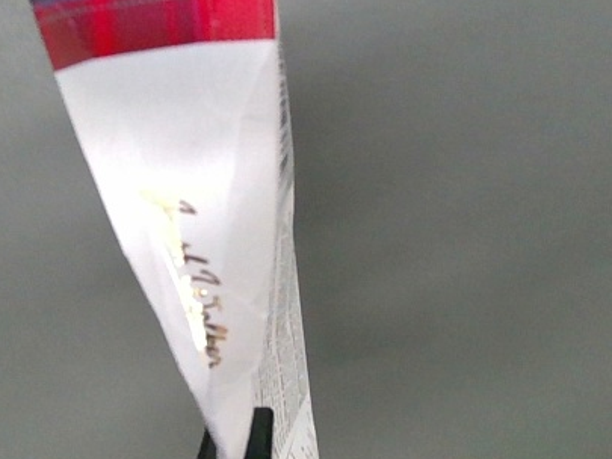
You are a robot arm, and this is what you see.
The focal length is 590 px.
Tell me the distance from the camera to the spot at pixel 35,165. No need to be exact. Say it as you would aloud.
thirty-three centimetres
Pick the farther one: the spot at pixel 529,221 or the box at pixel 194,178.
the spot at pixel 529,221
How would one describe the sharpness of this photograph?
The photograph is somewhat soft and grainy, with little fine detail visible.
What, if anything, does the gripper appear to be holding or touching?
The dark fingers at the bottom edge appear to be touching the lower end of a white and red box.
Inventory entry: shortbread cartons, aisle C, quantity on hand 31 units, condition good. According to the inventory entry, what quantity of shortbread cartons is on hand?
31 units
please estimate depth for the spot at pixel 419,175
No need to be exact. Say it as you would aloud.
thirty-eight centimetres
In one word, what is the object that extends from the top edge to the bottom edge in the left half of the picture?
Box
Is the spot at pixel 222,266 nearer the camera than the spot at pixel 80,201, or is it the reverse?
the spot at pixel 222,266
